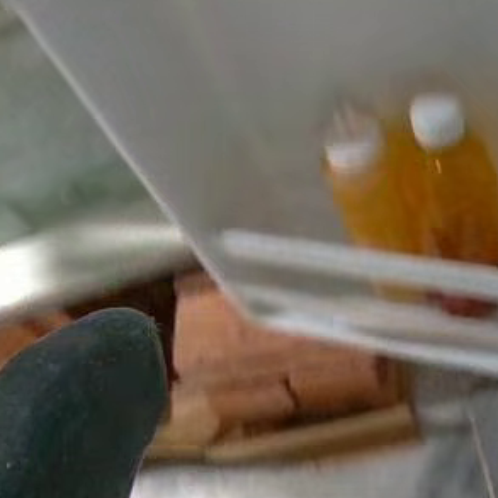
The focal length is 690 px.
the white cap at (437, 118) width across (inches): 1.2
